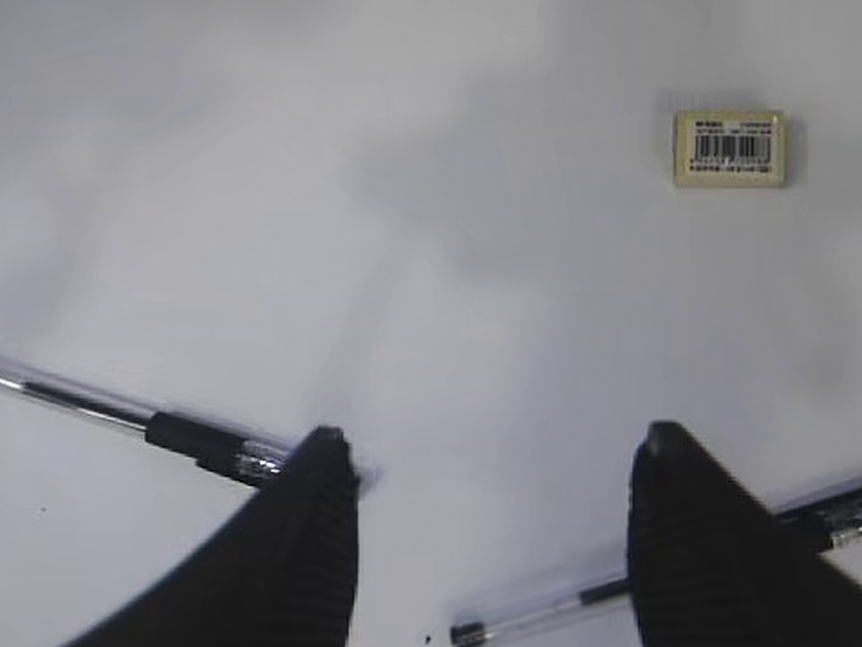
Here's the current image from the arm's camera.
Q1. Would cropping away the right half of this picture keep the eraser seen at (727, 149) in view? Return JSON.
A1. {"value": "no"}

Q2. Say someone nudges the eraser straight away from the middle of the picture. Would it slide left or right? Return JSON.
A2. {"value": "right"}

